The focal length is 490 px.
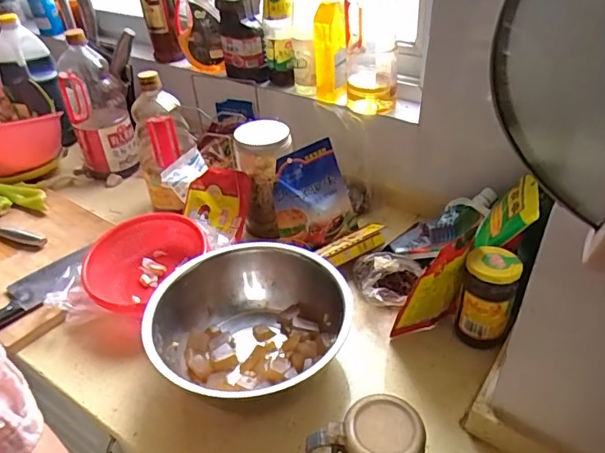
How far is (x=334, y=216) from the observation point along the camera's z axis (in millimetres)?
786

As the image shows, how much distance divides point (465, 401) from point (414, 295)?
5.36 inches

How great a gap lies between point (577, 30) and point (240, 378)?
50.6 cm

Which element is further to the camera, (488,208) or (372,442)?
(488,208)

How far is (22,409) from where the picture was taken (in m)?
0.33

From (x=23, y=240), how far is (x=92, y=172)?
8.70 inches

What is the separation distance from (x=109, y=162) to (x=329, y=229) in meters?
0.48

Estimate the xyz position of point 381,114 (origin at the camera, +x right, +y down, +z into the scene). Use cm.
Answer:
(13.2, -18.7, 81.7)

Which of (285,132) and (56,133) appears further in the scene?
(56,133)

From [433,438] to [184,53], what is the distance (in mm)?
812

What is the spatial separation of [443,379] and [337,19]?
21.69 inches

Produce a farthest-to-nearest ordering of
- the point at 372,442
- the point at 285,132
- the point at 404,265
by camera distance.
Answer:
the point at 285,132, the point at 404,265, the point at 372,442

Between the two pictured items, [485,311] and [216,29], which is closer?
[485,311]

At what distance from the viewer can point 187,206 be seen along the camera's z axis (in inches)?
32.39

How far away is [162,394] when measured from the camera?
62.0cm

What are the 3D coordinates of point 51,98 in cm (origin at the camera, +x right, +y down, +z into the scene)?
(-50.5, -25.8, 100.9)

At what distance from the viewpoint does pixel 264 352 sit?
646 millimetres

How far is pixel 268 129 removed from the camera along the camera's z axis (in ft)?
2.58

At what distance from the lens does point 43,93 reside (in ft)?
3.30

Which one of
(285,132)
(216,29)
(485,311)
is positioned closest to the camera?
(485,311)

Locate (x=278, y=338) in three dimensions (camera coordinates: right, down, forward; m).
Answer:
(-0.032, 0.153, 0.676)

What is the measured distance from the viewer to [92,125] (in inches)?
36.91

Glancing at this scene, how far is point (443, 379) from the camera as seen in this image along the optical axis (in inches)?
23.86
